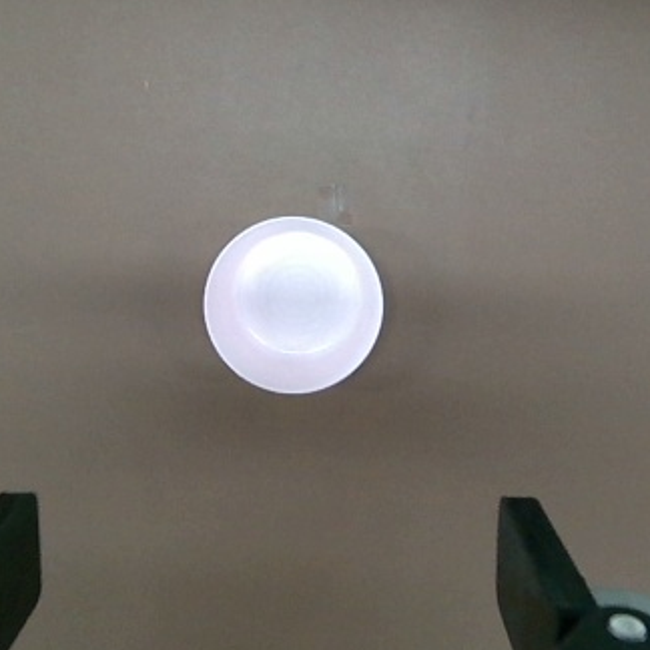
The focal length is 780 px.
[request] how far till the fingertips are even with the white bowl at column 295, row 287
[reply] 39.7 cm along the approach axis.
